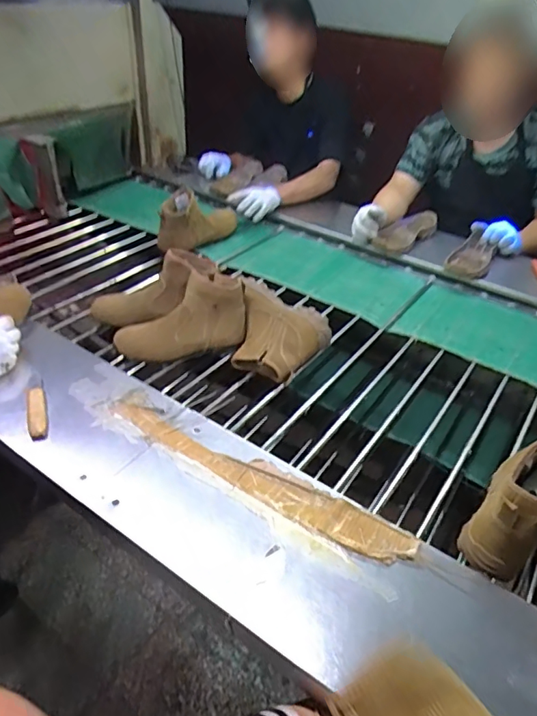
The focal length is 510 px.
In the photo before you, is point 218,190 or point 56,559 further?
point 218,190

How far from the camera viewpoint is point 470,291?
4.257ft

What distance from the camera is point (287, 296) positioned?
4.186 ft

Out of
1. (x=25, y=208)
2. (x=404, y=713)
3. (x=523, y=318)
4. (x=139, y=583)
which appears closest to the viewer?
(x=404, y=713)

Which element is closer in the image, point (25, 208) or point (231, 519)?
point (231, 519)

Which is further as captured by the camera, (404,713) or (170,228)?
(170,228)

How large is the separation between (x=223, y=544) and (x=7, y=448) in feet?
1.242

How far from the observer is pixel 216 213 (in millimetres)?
1484

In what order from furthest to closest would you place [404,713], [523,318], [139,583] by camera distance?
1. [139,583]
2. [523,318]
3. [404,713]

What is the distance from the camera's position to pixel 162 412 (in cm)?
87.9

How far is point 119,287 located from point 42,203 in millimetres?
569

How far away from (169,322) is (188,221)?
0.389 metres

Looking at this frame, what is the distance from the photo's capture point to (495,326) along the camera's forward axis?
1169 millimetres

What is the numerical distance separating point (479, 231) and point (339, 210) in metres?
0.526

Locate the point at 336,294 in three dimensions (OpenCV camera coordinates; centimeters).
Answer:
(17.0, -15.9, 126.1)

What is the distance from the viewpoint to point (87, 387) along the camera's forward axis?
3.038 ft

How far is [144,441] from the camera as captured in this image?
824 mm

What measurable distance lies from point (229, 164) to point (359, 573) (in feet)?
4.968

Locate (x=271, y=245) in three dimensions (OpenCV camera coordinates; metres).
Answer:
(0.009, -0.329, 1.480)

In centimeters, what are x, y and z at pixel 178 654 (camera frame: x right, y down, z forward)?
(-21.8, 71.9, 122.7)

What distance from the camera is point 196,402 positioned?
3.310 ft

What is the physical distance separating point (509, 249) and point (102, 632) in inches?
57.31

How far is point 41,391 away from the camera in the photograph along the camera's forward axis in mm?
896
